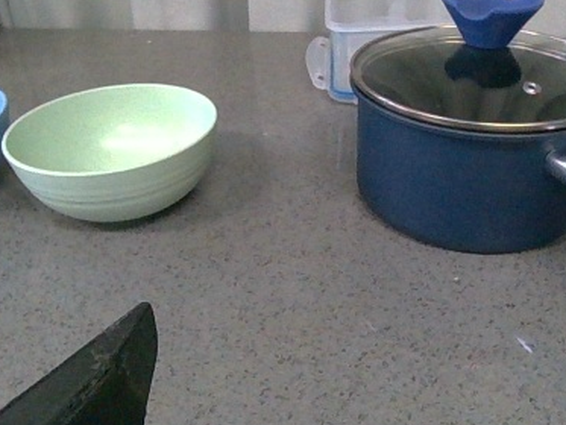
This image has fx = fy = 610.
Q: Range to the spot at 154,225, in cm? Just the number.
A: 40
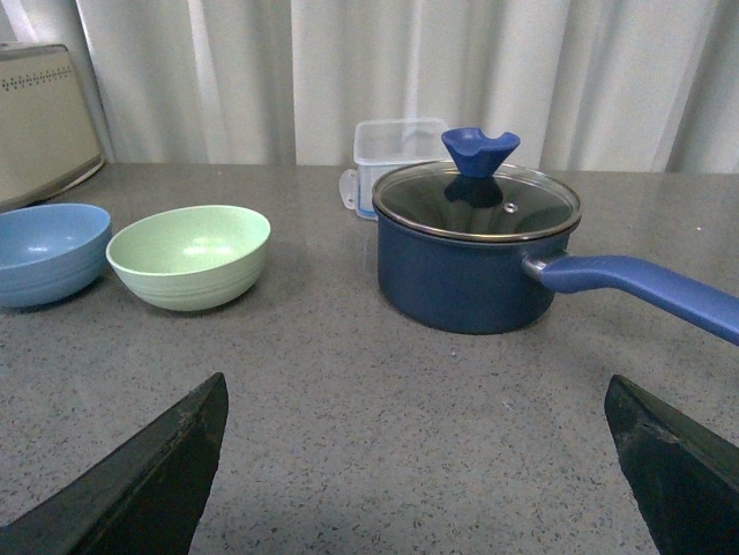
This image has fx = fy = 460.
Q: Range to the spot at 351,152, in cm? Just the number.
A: 74
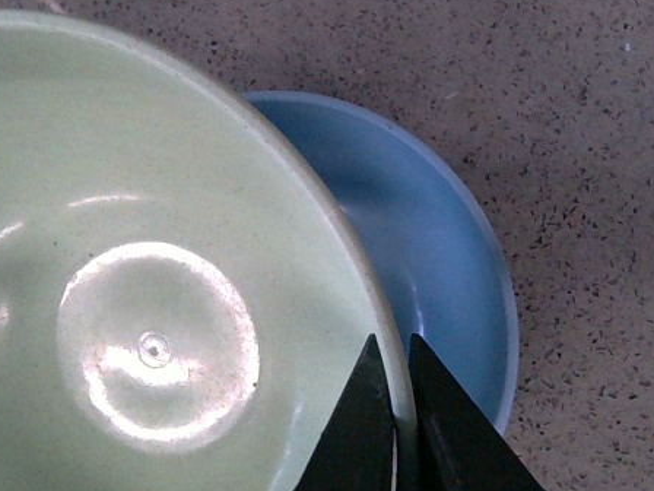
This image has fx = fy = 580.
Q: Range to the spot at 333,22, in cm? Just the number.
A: 21
